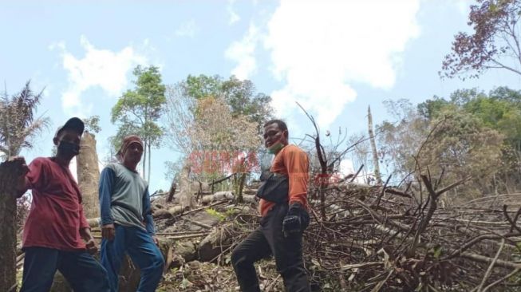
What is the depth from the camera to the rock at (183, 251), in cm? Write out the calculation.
Opposite edges: (173, 251), (196, 251)
Physical size parallel to the image plane ≈ 30.0 cm
Size in pixels = 196 - 173 = 23 px
Focal length ≈ 430 px
Distance from the camera = focal length * physical size / size in pixels = 430 * 30.0 / 23 = 560.9 cm
